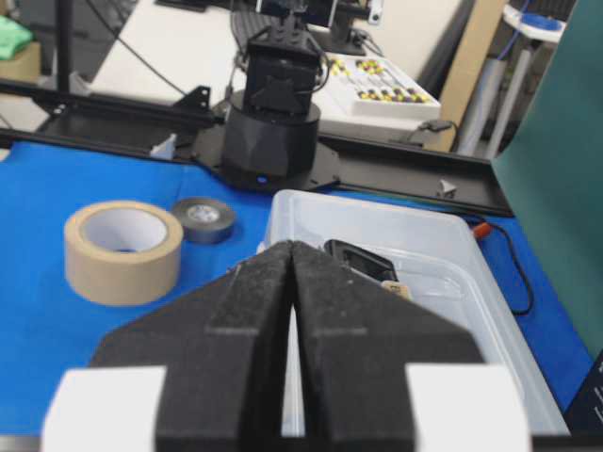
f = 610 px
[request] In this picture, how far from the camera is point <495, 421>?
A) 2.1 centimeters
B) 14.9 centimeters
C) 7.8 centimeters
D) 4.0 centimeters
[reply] C) 7.8 centimeters
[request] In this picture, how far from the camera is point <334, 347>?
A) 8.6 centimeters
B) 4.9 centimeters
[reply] A) 8.6 centimeters
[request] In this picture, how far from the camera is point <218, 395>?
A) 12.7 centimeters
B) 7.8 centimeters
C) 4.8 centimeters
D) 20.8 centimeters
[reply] B) 7.8 centimeters
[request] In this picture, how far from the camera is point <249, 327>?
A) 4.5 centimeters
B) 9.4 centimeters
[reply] B) 9.4 centimeters
